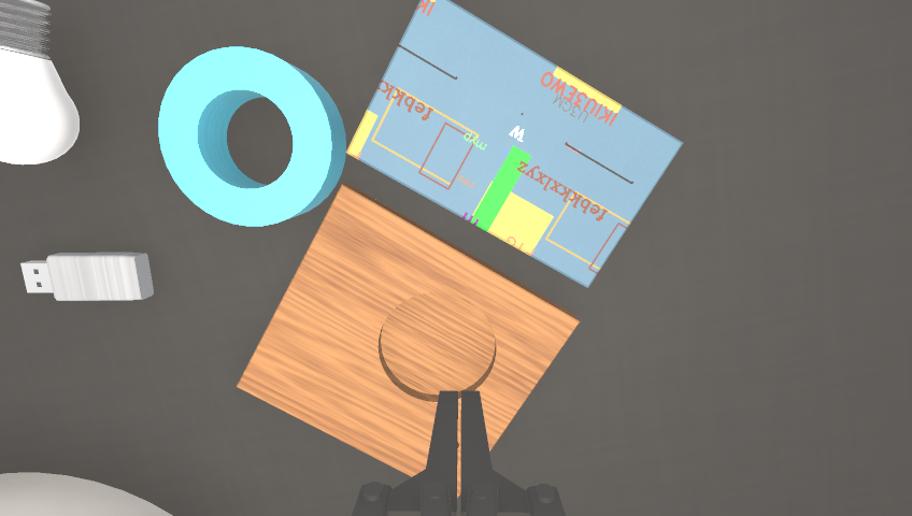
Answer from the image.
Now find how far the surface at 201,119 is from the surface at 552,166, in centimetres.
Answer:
11.7 centimeters.
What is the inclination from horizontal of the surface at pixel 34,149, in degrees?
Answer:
69°.
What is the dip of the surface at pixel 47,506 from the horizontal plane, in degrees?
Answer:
75°.
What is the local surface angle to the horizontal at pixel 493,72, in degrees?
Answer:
0°.
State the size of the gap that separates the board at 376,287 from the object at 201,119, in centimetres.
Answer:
0.3 centimeters.
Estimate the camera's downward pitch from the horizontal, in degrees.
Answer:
77°.
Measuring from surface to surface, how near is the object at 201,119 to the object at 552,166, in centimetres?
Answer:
0.5 centimeters.
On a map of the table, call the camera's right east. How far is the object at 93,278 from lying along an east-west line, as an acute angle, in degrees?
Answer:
1°.
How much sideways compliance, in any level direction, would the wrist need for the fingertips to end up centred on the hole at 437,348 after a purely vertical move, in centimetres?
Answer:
1.4 centimeters.
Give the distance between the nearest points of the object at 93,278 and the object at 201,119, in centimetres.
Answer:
3.9 centimeters.
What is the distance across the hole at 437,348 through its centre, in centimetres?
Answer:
4.6 centimeters.
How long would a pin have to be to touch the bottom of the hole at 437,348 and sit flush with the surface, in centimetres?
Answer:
0.6 centimeters.
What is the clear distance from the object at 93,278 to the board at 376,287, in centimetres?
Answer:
4.7 centimeters.
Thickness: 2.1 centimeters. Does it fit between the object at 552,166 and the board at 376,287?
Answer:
No.
